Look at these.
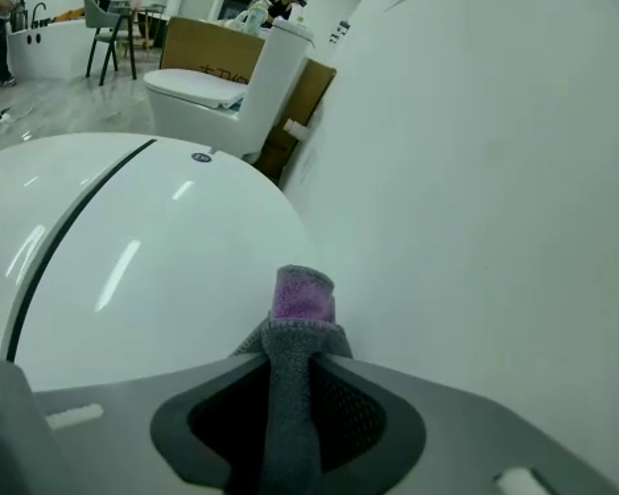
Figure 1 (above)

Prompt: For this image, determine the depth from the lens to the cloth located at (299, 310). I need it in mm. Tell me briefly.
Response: Roughly 104 millimetres.

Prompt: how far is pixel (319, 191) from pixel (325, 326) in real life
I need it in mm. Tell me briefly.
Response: Around 281 millimetres, point to point.

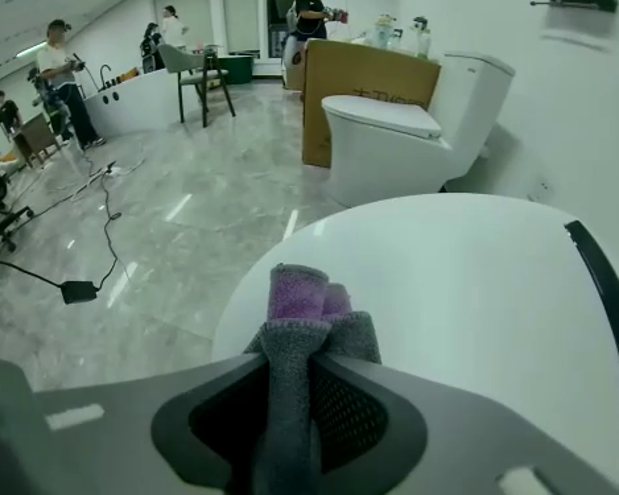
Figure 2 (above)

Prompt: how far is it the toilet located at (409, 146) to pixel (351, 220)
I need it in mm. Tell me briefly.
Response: Just about 611 millimetres.

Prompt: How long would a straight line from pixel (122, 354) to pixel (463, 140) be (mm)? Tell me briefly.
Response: Around 1317 millimetres, point to point.

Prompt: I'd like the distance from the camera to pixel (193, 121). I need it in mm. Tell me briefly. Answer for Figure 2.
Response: About 1656 millimetres.

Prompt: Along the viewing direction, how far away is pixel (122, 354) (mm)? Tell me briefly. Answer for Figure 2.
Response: It's roughly 425 millimetres from the lens.

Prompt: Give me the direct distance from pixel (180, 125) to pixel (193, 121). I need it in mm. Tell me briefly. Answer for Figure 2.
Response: My estimate is 161 millimetres.

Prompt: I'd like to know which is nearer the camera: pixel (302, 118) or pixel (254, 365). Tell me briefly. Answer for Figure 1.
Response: Pixel (254, 365) is closer to the camera.

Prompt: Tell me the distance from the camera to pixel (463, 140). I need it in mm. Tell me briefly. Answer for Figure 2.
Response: Roughly 546 millimetres.

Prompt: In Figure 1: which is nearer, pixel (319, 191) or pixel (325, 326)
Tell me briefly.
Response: Pixel (325, 326), by the look of it.

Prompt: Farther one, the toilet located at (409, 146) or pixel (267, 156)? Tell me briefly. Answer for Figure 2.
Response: Pixel (267, 156) is deeper.

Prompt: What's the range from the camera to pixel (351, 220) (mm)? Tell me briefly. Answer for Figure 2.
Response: Pixel (351, 220) sits about 199 millimetres away.

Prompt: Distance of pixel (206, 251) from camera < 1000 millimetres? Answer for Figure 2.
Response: yes

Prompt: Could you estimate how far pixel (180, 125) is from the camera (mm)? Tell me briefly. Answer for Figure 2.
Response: 1563 millimetres or so.

